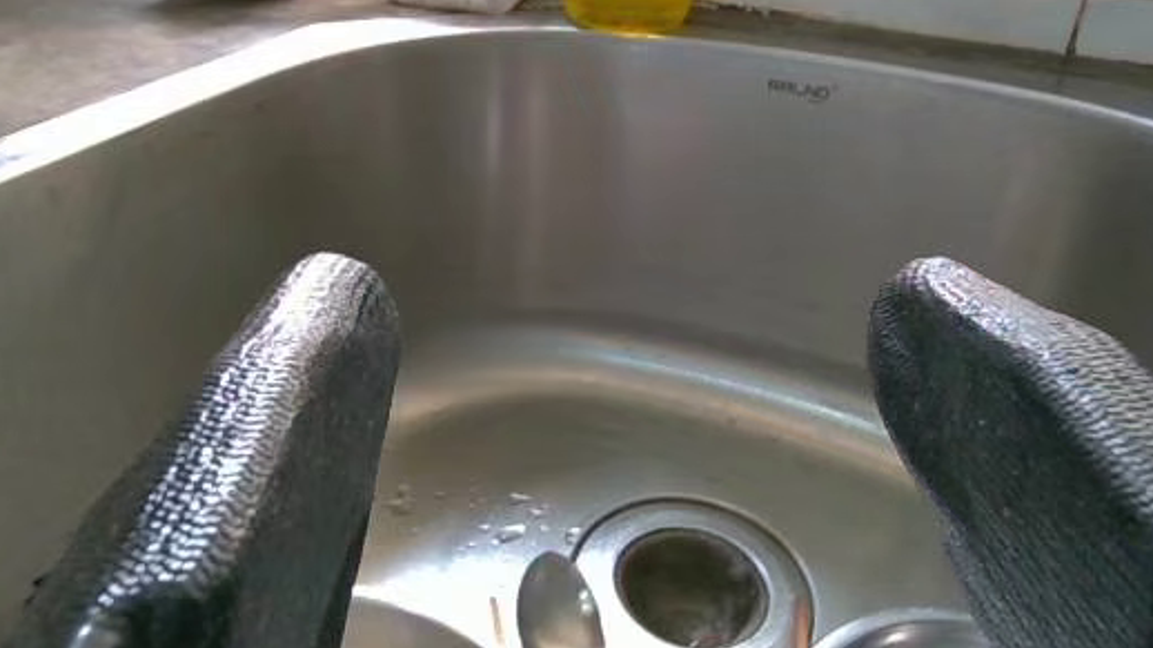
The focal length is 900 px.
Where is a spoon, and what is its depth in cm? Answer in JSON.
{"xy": [559, 622], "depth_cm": 38.1}
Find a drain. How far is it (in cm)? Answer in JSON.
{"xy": [693, 591], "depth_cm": 40.5}
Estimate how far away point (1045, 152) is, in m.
0.39
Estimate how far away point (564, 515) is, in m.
0.43
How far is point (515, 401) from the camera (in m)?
0.49
